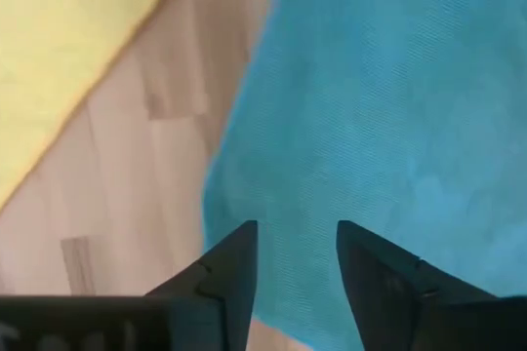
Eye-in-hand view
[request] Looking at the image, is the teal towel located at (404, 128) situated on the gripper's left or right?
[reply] right
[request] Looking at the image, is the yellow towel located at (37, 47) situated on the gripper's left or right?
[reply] left
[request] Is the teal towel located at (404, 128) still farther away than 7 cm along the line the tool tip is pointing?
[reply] yes
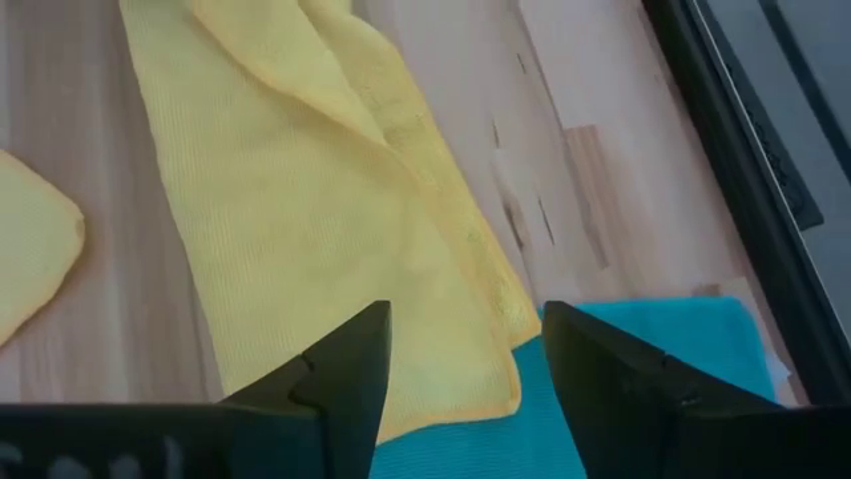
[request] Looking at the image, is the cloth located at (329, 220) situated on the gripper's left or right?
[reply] left
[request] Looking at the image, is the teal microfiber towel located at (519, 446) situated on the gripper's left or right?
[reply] right
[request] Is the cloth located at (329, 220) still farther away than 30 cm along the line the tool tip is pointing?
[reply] no
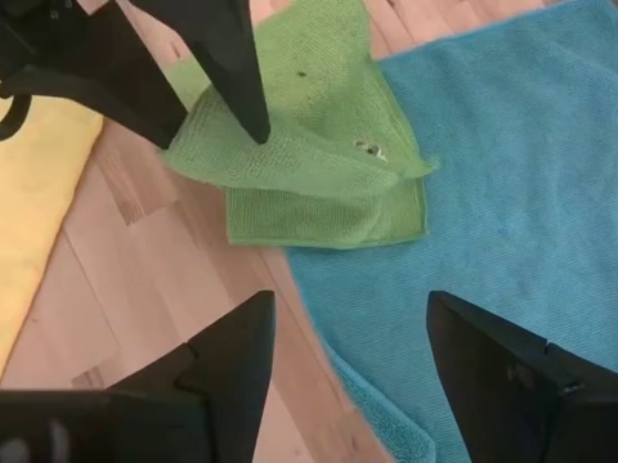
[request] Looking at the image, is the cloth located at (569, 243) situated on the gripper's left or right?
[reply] right
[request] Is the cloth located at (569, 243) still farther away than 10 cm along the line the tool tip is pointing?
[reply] yes
